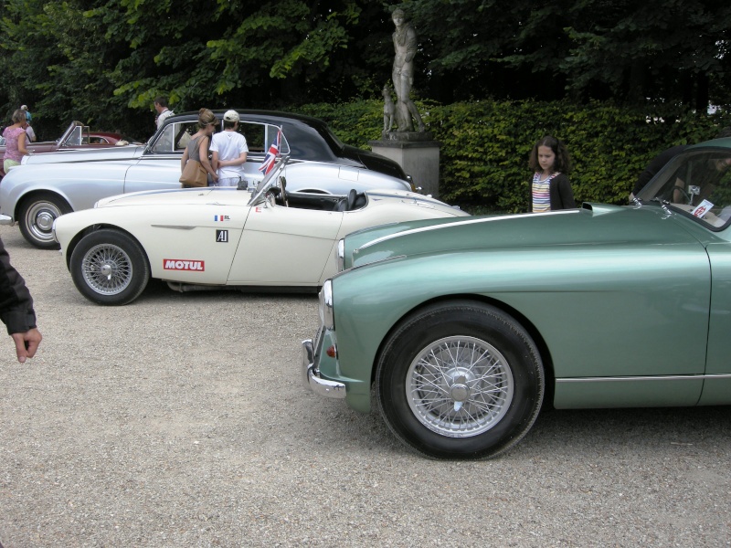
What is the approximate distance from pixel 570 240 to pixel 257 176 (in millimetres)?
6108

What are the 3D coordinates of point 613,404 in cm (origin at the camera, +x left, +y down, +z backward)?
(-121, 63, -404)

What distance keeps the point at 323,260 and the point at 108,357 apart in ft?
6.62

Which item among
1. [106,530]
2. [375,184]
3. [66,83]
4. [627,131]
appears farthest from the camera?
[66,83]

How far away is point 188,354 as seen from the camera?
588 centimetres

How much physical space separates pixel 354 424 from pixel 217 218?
2.95m

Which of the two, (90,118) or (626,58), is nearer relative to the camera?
(626,58)

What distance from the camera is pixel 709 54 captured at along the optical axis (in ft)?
32.0

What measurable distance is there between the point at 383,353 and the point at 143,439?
1.39 meters

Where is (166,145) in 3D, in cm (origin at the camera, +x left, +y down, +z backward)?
(249, -161, -1039)

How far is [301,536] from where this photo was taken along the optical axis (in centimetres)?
335

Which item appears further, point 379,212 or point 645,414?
point 379,212

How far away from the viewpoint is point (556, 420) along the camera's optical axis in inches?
181

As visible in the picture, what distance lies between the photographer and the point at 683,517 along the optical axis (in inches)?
137

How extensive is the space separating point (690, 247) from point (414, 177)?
1002cm

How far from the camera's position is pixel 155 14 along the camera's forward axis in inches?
683

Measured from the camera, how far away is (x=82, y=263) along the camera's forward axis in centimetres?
711

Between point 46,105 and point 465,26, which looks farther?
point 46,105

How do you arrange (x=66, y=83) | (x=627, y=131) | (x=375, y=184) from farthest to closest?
(x=66, y=83) → (x=627, y=131) → (x=375, y=184)

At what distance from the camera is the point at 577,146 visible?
486 inches

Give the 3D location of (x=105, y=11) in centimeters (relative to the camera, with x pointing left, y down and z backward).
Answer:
(564, -570, -1802)

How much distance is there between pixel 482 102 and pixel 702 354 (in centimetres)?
998

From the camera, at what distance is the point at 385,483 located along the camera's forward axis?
12.5 feet
